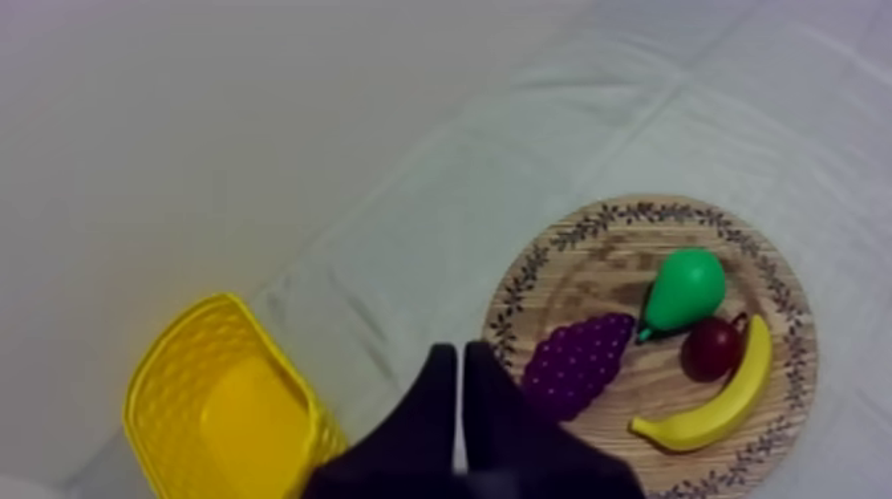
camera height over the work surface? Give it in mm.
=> 467 millimetres
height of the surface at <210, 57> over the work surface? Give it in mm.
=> 268 millimetres
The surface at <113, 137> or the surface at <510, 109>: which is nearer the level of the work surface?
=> The surface at <510, 109>
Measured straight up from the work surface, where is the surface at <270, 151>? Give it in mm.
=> 141 millimetres
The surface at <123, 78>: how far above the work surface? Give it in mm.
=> 312 millimetres
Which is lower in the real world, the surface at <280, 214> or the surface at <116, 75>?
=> The surface at <280, 214>
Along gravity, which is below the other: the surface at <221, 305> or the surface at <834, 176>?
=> The surface at <834, 176>
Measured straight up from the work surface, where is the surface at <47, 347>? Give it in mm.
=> 171 millimetres
